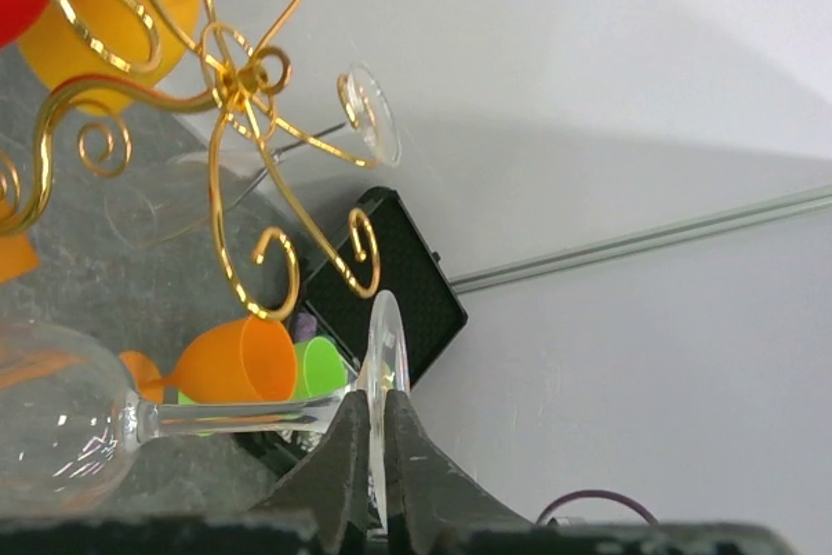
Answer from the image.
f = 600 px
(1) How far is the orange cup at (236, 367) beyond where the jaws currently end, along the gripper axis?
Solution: 0.204 m or so.
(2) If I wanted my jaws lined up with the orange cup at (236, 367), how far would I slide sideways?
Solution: It's 0.123 m to the left.
